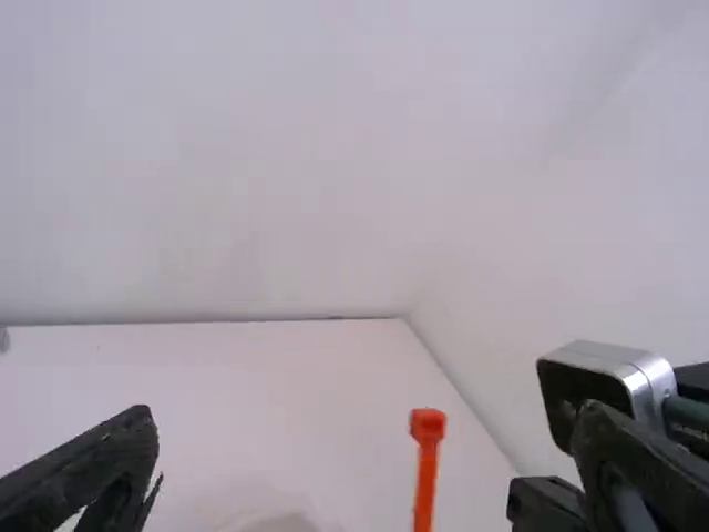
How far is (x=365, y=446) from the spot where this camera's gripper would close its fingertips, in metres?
0.591

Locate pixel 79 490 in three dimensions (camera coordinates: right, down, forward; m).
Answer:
(-0.046, 0.036, 0.070)

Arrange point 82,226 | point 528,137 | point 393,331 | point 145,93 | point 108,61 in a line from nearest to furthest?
1. point 108,61
2. point 145,93
3. point 82,226
4. point 528,137
5. point 393,331

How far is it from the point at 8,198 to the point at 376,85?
15.16 inches

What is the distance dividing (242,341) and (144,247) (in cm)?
21.2

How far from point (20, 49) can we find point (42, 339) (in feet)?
0.934

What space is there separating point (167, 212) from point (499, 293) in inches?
27.32

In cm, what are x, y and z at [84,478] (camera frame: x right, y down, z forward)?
(-4.6, 3.4, 7.1)

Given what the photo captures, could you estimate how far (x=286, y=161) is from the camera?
1.687 feet

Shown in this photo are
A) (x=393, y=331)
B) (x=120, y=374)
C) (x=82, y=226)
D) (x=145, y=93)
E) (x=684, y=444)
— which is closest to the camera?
(x=684, y=444)

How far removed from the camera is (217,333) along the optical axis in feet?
2.030

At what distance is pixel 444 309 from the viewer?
1005 mm

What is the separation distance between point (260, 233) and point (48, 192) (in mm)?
243

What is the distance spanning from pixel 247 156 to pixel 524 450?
2.529 feet

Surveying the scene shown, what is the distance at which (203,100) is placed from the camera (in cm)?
40.3

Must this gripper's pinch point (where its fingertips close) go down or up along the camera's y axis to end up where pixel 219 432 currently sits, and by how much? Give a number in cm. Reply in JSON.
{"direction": "down", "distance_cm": 15.4}

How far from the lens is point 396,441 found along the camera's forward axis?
69.5 centimetres

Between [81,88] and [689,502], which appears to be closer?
[689,502]

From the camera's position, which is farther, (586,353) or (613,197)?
(613,197)

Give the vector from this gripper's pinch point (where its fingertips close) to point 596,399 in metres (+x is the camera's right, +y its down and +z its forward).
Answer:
(0.084, 0.012, 0.061)

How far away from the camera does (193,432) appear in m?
0.478

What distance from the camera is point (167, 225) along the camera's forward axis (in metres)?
0.481

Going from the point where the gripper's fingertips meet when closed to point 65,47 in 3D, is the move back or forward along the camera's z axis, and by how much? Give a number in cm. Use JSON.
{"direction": "forward", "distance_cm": 22.1}

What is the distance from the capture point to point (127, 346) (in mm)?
505

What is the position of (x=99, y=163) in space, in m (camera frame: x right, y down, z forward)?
(-0.240, -0.097, 0.389)

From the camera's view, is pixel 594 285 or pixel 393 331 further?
pixel 393 331

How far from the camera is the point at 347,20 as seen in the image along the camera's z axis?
0.430m
